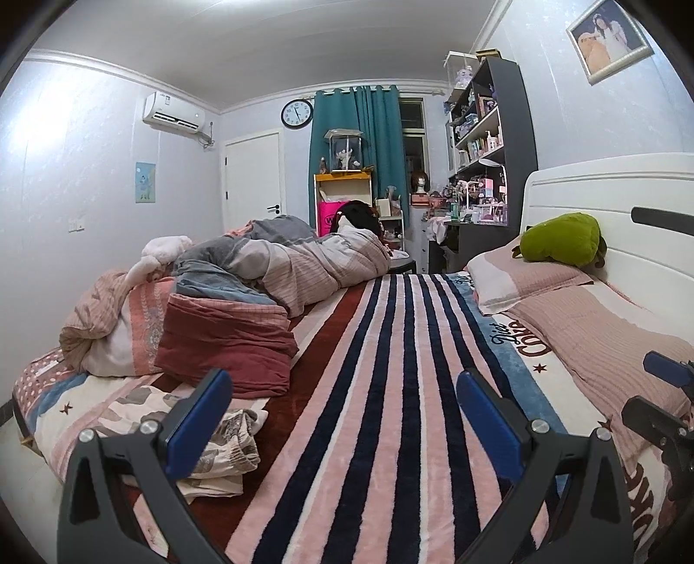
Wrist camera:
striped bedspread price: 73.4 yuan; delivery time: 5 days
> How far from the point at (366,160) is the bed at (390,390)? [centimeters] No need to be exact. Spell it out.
two hundred eighty-two centimetres
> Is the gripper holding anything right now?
No, its jaws are open and nothing is between them.
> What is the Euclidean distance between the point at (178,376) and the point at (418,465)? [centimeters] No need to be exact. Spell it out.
forty-eight centimetres
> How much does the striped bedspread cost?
73.4 yuan
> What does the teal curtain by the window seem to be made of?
It seems to be made of fabric.
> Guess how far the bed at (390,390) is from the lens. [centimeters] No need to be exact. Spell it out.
forty-eight centimetres
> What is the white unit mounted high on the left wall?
An air conditioner
